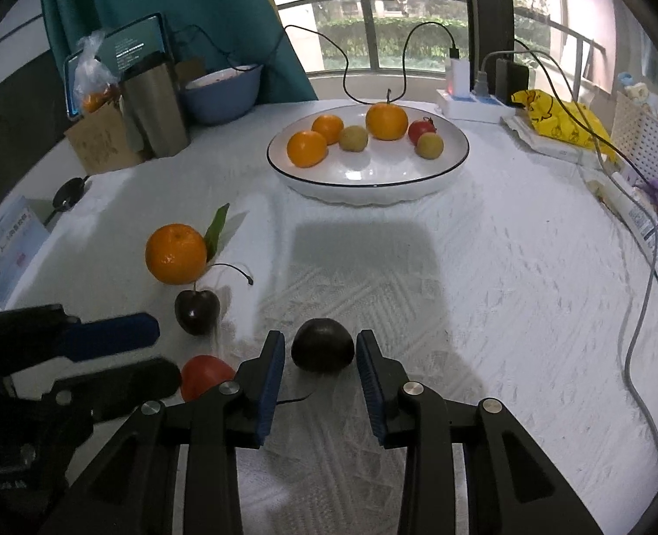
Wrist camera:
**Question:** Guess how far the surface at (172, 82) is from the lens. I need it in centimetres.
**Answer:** 26.2 centimetres

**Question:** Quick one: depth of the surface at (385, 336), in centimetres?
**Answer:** 12.8 centimetres

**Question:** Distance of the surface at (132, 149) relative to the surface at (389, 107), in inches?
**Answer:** 14.9 inches

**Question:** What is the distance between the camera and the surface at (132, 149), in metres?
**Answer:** 0.307 metres

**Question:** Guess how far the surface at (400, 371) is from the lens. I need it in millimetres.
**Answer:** 90 millimetres

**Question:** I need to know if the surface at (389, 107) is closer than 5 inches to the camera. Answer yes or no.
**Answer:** No

